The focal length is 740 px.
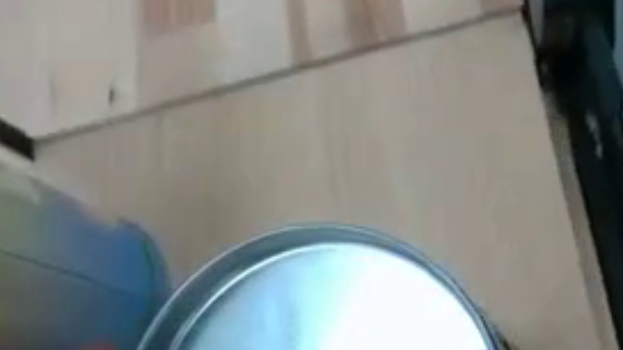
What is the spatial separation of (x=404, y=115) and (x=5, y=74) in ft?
0.76

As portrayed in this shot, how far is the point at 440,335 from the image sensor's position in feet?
0.38

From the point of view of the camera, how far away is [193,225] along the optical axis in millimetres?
275

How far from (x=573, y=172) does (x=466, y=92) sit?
0.05m

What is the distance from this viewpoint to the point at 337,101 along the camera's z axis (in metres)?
0.27

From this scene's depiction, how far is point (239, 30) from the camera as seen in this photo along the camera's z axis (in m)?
0.36

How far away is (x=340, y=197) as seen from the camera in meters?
0.26

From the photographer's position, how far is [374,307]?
12.3 cm

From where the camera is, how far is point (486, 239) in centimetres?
23.0

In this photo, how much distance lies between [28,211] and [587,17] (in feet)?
0.60

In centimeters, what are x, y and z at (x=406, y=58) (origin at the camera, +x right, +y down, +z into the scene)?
(3.5, -4.1, 26.7)

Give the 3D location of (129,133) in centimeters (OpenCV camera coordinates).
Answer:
(-6.7, -1.5, 30.3)

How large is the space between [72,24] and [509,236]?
0.855 feet

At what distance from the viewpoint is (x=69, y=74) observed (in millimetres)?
385

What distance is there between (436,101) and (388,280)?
0.467 ft

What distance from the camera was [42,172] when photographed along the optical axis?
30.9cm

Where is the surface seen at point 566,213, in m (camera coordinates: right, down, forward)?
(0.080, 0.012, 0.224)
